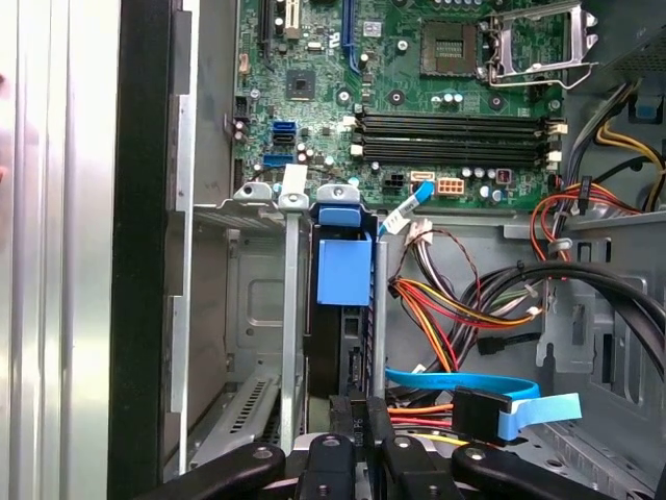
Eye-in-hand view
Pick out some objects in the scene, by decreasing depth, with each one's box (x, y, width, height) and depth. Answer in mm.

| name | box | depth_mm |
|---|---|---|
| black cable connector | [477, 332, 64, 24] | 319 |
| green motherboard | [234, 0, 333, 210] | 306 |
| black memory slot | [357, 113, 187, 17] | 302 |
| black memory slot | [359, 136, 188, 19] | 302 |
| black memory slot | [363, 150, 178, 19] | 301 |
| metal CPU socket bracket | [479, 0, 119, 90] | 301 |
| black memory slot | [360, 126, 182, 18] | 301 |
| black cable connector | [578, 176, 15, 40] | 272 |
| blue ribbon cable | [386, 369, 154, 31] | 172 |
| black cable connector | [452, 388, 60, 58] | 120 |

